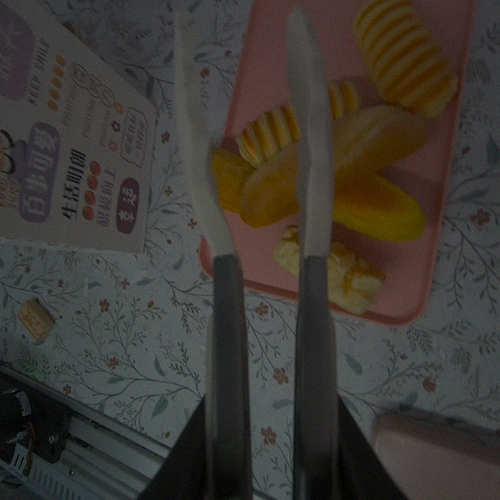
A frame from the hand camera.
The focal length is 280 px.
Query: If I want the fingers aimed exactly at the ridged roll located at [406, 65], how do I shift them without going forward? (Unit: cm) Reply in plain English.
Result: The move is 13.9 centimetres right and 11.1 centimetres up.
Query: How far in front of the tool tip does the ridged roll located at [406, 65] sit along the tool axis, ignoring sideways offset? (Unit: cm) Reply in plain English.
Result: Estimated 26.5 centimetres.
